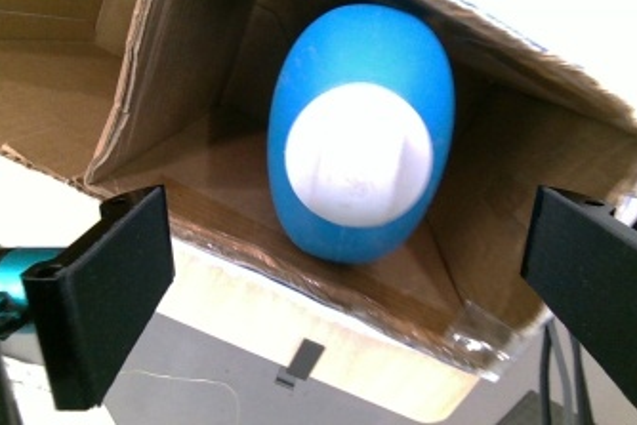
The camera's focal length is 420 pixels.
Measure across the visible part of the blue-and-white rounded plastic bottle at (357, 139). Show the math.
Physical span ≈ 8.1 cm
Endpoints: (333, 261), (384, 6)
Span in the image = √((384 - 333)² + (261 - 6)²) = 260 px
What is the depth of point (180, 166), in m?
0.172
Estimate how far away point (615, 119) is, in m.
0.126
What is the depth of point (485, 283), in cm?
17.4
